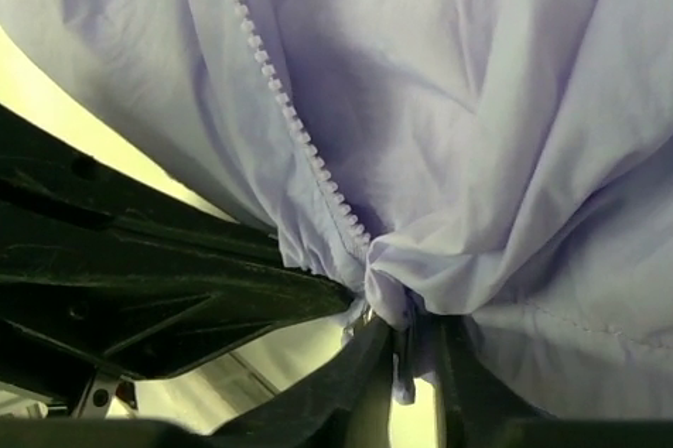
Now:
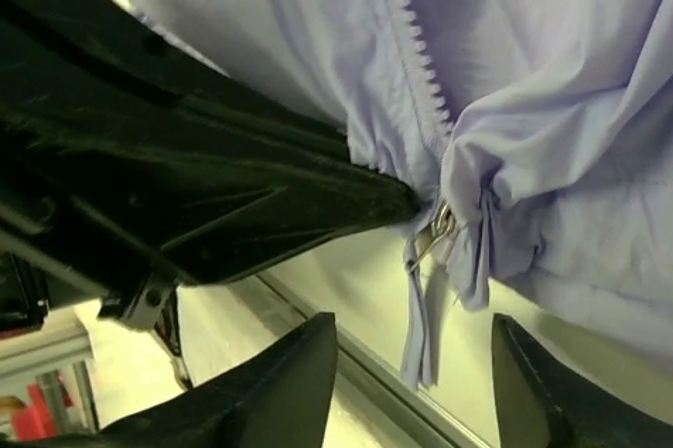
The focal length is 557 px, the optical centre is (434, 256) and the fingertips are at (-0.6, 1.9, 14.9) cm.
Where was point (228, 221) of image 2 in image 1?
[170, 323]
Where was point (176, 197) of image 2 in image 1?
[116, 302]
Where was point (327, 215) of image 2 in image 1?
[265, 311]
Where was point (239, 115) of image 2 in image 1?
[172, 230]
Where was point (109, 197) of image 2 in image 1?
[48, 317]
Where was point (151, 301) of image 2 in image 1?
[99, 402]
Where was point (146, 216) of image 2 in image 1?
[87, 327]
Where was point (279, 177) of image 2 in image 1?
[215, 286]
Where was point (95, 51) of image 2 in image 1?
[23, 184]
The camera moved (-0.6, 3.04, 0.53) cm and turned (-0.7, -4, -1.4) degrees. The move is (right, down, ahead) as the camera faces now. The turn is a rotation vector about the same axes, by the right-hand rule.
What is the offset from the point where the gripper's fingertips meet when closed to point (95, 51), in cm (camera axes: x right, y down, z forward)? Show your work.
Match in image 1: (23, 184)
Lens distortion: small
Corrected for the turn = (23, 184) rotated by (0.7, 4, 1.4) degrees = (81, 171)
Disparity in y = 171 - 51 = 120 px
Pixels from centre = 171 - 256 = -85 px
Depth = (focal length * move down - pixels from centre * move ahead) / disparity = (557 * 3.04 - (-85) * 0.53) / 120 = (1693.28 - (-45.05)) / 120 = 1738.33 / 120 = 14.5 cm
Right of the camera ≈ -9.0 cm
Down from the camera ≈ -5.4 cm
From the fingertips = (right, down, depth) - fingertips = (-9.0, -5.4, 14.5) - (-0.6, 1.9, 14.9) = (-8.4, -7.3, -0.4) cm
Would closing now pinch that exact spot? no
